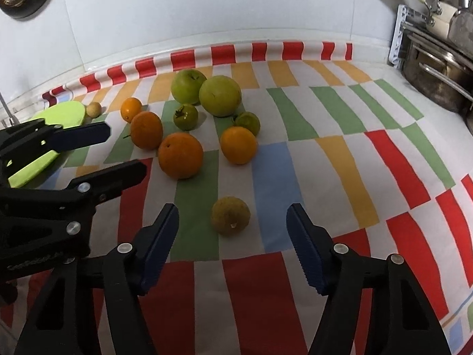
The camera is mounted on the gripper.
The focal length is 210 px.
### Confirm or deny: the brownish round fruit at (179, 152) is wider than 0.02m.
Yes.

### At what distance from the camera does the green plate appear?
0.29m.

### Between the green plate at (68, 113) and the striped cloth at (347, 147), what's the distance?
0.43m.

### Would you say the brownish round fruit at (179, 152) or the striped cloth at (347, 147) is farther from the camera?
The striped cloth.

